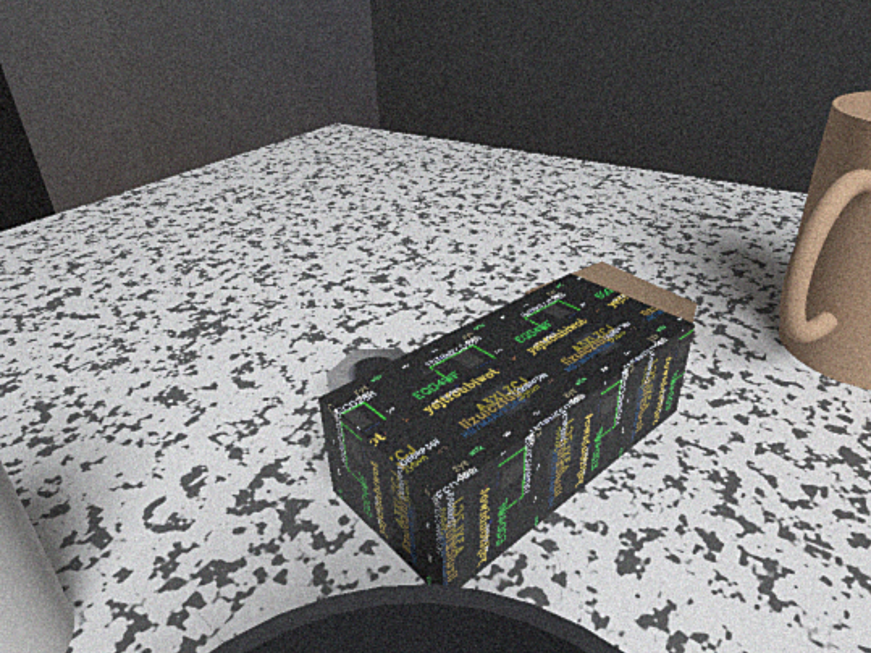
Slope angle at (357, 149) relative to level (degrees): 0
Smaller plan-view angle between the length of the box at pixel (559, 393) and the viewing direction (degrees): 50
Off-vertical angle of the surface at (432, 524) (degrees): 0
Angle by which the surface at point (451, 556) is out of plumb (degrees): 0
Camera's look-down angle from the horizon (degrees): 31
